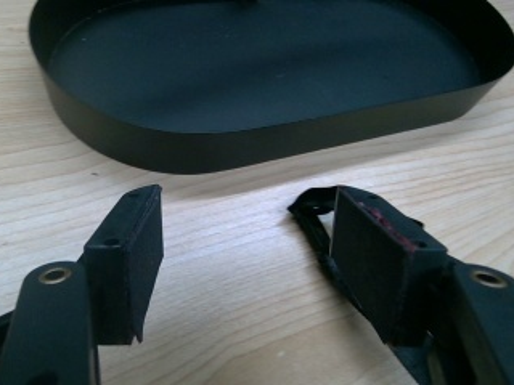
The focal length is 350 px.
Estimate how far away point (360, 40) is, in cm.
24.8
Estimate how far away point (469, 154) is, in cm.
20.3
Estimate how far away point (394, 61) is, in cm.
24.0
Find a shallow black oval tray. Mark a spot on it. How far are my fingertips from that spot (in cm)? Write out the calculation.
Where the fingertips would meet: pixel (245, 215), depth ≈ 11.4 cm
Shallow black oval tray: pixel (199, 85), depth ≈ 20.1 cm
Ahead = object depth − fingertip depth = 20.1 − 11.4 = 8.7 cm
Right of the fingertips ≈ -1.9 cm
Down from the fingertips ≈ -6.9 cm
Total distance = √(ahead² + right² + down²) = √(8.7² + (-1.9)² + (-6.9)²) = 11.3 cm
